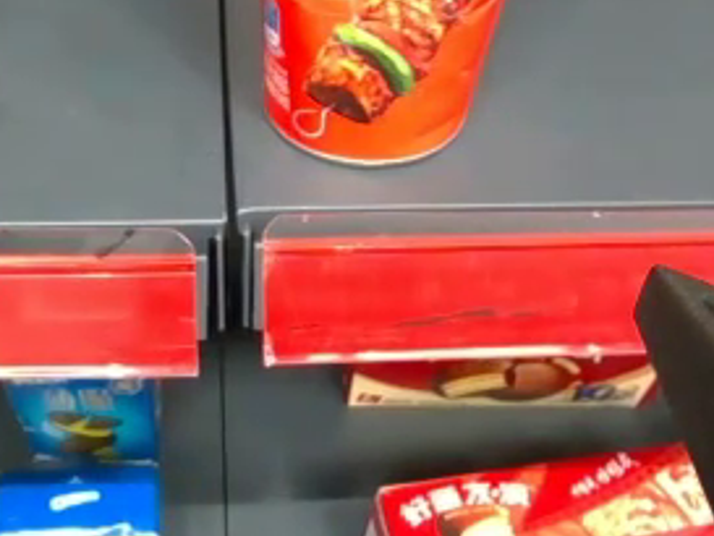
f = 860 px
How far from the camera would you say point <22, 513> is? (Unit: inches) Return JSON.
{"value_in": 18}
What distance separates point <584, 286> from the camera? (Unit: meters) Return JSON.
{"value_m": 0.27}
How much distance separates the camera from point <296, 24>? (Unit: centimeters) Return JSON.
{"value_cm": 24}
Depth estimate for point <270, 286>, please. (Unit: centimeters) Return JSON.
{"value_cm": 26}
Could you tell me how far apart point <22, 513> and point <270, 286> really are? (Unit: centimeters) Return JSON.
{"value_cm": 30}
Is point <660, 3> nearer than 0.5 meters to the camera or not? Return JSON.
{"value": true}
